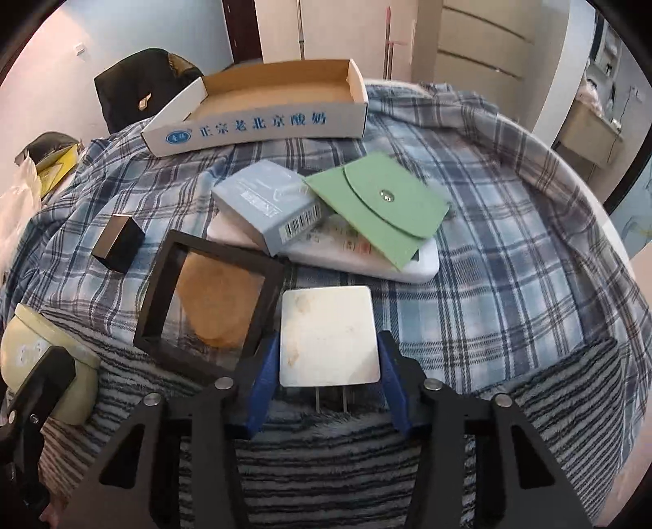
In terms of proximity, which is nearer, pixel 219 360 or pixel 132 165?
pixel 219 360

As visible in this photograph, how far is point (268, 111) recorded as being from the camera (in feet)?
0.611

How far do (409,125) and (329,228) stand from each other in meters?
0.204

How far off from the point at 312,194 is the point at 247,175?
50 mm

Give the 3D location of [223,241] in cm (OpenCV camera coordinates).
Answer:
(-6.2, -1.9, 14.4)

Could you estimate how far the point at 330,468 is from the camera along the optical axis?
8.0 centimetres

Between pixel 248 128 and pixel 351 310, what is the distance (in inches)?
7.66

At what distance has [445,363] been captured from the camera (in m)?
0.123

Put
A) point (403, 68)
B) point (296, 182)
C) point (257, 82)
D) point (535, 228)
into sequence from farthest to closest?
point (403, 68) > point (257, 82) > point (535, 228) > point (296, 182)

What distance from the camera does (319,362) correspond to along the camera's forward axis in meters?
0.106

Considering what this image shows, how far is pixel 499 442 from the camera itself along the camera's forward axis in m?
0.045

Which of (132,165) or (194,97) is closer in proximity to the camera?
(132,165)

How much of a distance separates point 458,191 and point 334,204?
0.442ft

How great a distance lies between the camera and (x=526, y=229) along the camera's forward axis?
0.168m

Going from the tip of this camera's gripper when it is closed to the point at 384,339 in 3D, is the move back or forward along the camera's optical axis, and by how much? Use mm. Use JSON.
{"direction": "back", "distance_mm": 21}

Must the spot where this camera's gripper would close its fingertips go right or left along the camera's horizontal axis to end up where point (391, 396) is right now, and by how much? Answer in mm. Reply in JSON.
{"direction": "right", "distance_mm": 24}

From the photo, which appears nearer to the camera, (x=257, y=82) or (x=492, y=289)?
(x=492, y=289)

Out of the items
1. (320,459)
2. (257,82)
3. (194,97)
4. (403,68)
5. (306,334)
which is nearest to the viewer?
(320,459)

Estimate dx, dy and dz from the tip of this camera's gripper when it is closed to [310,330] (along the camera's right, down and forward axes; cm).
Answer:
(-0.8, -0.9, -1.5)

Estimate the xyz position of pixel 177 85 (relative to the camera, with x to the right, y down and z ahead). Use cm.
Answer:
(-79.4, -100.9, 89.0)

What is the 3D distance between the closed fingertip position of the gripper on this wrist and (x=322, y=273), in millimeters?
43

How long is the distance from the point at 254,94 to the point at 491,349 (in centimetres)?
40.1

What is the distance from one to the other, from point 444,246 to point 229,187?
5.82 inches

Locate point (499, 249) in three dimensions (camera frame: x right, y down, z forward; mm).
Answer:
(135, -18, 159)

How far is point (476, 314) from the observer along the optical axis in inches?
5.31

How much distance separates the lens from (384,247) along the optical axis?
0.121 metres

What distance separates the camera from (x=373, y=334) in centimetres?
11.2
